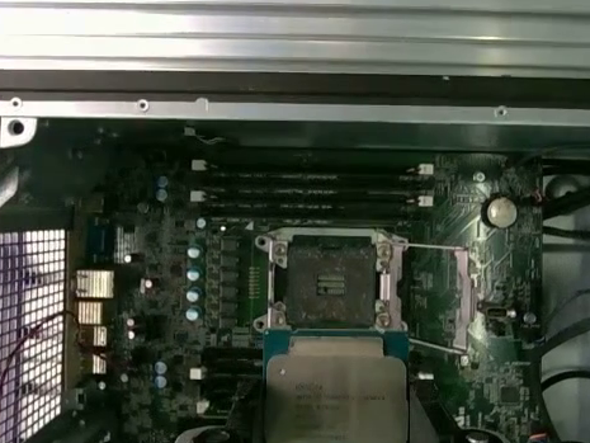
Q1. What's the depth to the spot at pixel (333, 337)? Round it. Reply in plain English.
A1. In this image, the depth of the spot at pixel (333, 337) is roughly 16 centimetres.

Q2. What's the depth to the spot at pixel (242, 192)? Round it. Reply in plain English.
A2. In this image, the depth of the spot at pixel (242, 192) is roughly 34 centimetres.

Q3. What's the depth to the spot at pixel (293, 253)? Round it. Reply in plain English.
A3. In this image, the depth of the spot at pixel (293, 253) is roughly 34 centimetres.

